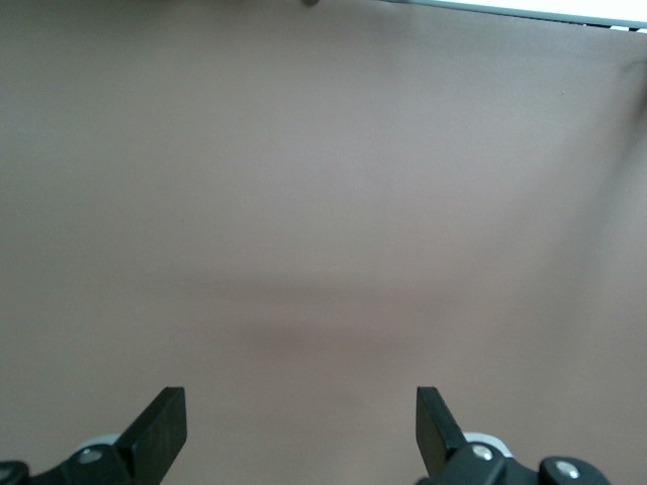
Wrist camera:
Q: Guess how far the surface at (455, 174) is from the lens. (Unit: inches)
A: 24.1 in
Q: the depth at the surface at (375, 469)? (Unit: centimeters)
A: 66.1 cm
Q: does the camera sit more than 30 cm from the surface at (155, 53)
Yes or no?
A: yes
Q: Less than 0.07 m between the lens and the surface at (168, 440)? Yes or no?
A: no
